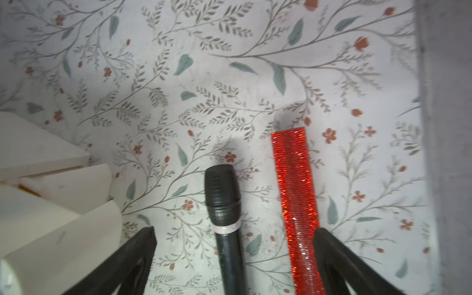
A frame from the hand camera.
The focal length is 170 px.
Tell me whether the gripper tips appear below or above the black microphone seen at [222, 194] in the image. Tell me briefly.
The gripper tips appear below the black microphone seen at [222, 194] in the image.
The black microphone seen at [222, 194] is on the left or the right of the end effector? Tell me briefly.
Left for the black microphone seen at [222, 194].
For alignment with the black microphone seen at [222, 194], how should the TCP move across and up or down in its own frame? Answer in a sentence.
It's 1.5 centimeters left and 4.3 centimeters down in the gripper's frame.
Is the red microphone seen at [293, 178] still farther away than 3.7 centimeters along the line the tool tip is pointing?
yes
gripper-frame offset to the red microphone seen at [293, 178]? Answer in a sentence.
Measured from the fingertips in gripper coordinates, the red microphone seen at [293, 178] lies 6.6 centimeters right, 2.8 centimeters down and 8.9 centimeters forward.
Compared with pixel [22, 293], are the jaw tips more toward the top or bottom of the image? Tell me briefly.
The jaw tips are closer to the top edge than pixel [22, 293].
